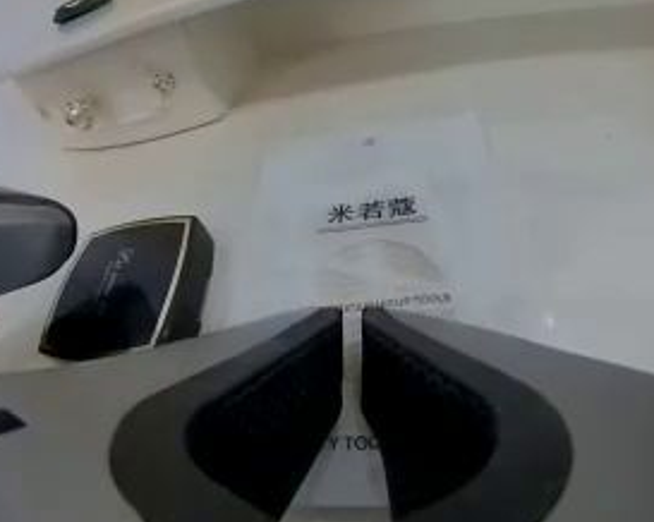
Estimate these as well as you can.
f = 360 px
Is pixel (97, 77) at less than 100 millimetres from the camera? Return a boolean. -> false
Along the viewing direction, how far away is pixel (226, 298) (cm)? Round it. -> 15 centimetres
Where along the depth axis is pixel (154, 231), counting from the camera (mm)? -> 153 millimetres
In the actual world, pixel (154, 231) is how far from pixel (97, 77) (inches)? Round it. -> 5 inches
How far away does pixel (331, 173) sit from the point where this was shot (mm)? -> 171 millimetres
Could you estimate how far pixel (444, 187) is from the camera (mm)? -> 148 millimetres
